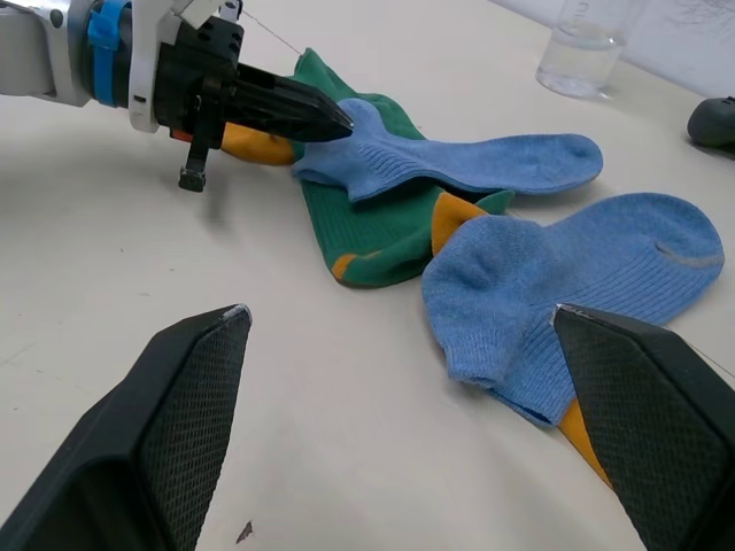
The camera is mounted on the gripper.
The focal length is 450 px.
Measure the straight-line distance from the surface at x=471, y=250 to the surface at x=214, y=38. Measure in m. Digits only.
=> 0.167
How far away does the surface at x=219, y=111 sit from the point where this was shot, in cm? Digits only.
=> 22.9
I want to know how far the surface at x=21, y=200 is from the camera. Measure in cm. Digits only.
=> 23.4
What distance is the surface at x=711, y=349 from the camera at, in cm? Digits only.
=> 22.2
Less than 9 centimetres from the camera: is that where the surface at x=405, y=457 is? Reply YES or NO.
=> NO
